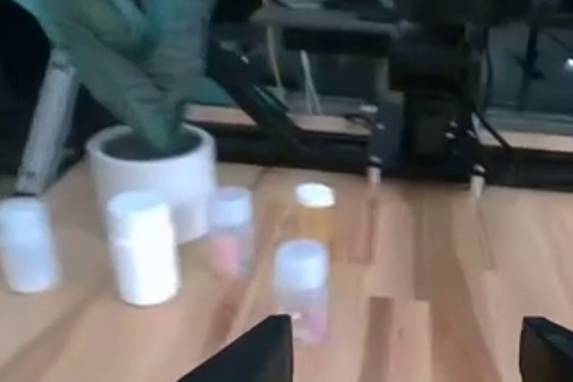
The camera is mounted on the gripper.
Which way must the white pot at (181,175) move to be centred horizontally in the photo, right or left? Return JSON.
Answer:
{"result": "right"}
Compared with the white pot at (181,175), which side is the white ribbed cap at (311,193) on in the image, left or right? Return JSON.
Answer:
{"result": "right"}
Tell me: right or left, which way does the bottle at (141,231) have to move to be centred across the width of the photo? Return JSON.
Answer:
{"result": "right"}
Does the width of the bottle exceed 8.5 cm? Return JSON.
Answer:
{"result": false}
